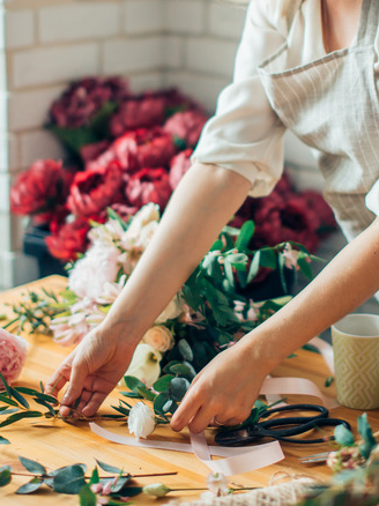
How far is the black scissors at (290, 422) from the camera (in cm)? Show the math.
Edges: (218, 429), (350, 425)
Actual span parallel to the image plane ≈ 16.2 cm
Span in pixels = √((350 - 218)² + (429 - 425)²) = 132 px
Focal length ≈ 810 px
Depth = focal length × actual span / span in pixels = 810 × 16.2 / 132 = 99.4 cm
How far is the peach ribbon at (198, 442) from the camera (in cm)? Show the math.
Edges: (100, 437), (333, 350)
Actual span parallel to the image plane ≈ 28.5 cm
Span in pixels = √((333 - 100)² + (437 - 350)²) = 249 px
Depth = focal length × actual span / span in pixels = 810 × 28.5 / 249 = 92.7 cm
